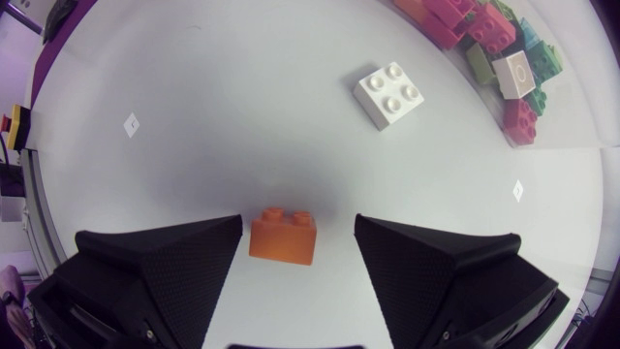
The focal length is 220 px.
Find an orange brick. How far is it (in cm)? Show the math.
Location: (283, 237)
Edges: (251, 230), (315, 239)
Apparent span = √((315 - 251)² + (239 - 230)²) = 65 px
True span ≈ 3.1 cm
Depth = focal length × true span / apparent span = 220 × 3.1 / 65 = 10.5 cm
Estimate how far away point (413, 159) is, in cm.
13.3
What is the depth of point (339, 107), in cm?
13.8
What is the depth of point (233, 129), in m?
0.139
